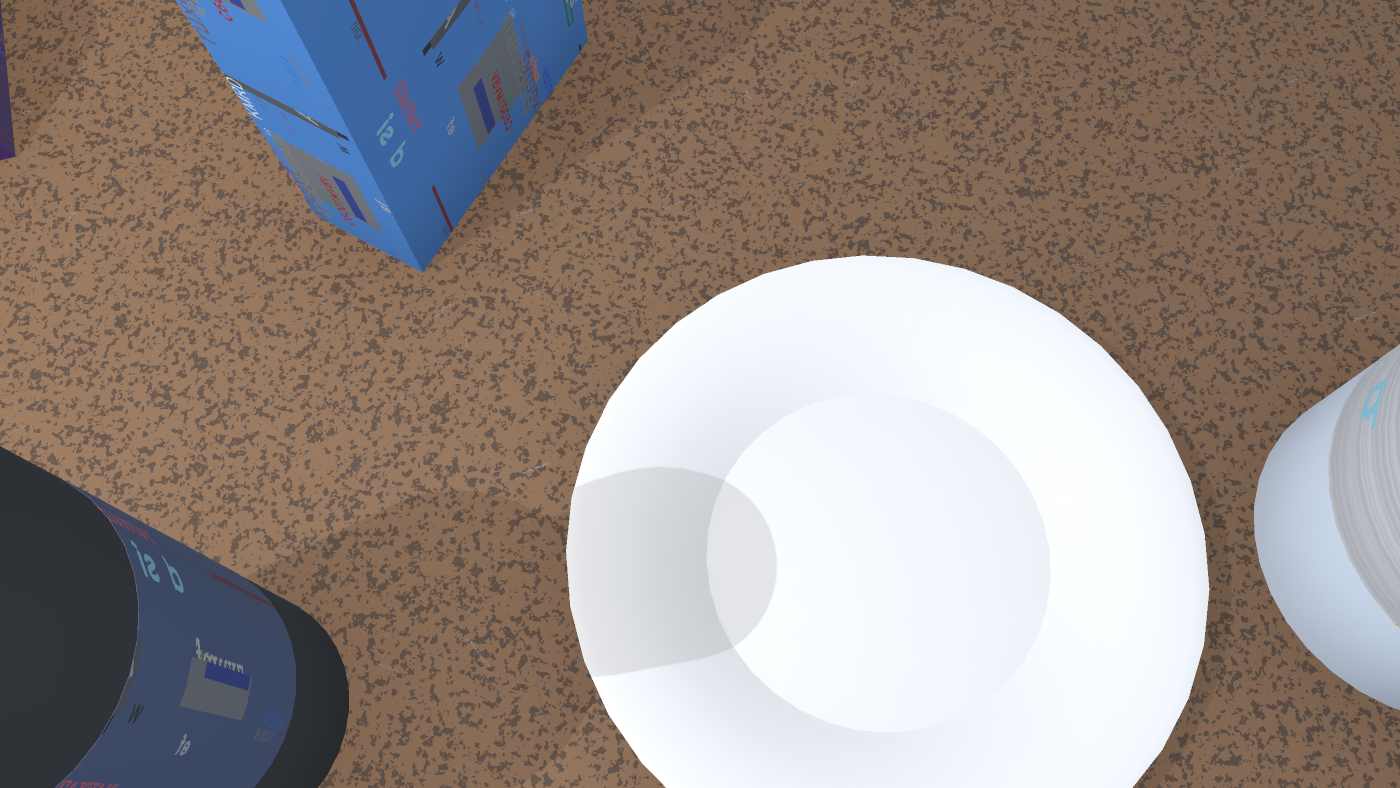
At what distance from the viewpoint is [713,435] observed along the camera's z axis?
1.013ft

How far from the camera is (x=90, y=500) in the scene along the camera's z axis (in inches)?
7.61

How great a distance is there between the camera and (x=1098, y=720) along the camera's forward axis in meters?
0.278

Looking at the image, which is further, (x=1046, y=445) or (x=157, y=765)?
(x=1046, y=445)

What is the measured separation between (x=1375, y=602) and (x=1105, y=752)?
67 mm

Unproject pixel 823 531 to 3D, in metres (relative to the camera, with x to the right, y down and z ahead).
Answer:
(0.031, 0.035, 0.304)

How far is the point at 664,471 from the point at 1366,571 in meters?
0.161

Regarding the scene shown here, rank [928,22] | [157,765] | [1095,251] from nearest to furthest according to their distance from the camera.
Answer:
[157,765]
[1095,251]
[928,22]

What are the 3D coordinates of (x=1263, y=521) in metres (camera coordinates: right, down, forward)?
(0.143, 0.032, 0.302)

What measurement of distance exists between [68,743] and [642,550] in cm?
14.5

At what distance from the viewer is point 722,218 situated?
1.115 feet

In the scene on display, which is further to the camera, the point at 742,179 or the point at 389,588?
the point at 742,179

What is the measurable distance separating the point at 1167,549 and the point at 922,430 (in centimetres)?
6.6

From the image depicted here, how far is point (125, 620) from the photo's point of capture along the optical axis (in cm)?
18.3

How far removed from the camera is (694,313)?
1.019ft

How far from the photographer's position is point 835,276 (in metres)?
0.315

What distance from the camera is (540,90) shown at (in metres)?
0.347
